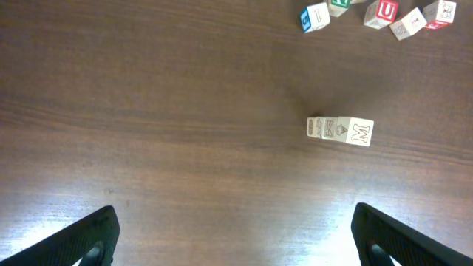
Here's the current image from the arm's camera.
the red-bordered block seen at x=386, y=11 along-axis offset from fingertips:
33.5 centimetres
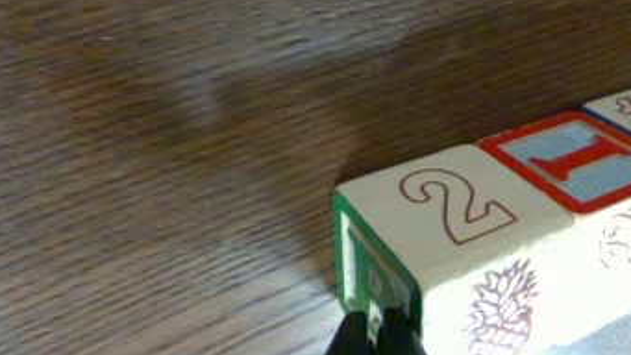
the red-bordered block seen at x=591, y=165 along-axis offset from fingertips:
2.6 centimetres
